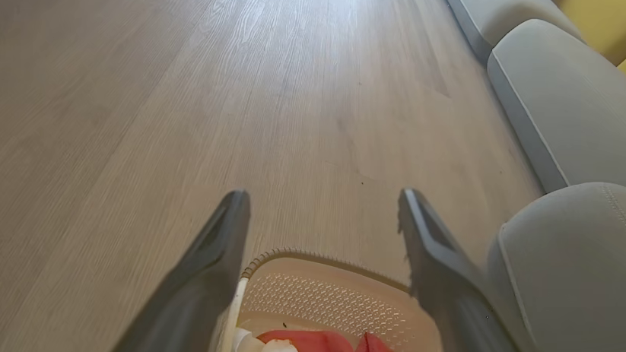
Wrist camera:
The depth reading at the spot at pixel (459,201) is 99.2 cm.
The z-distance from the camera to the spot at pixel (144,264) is 55.7 cm.
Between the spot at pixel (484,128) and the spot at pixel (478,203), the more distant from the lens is the spot at pixel (484,128).
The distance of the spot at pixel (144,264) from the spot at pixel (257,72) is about 56.9 cm.
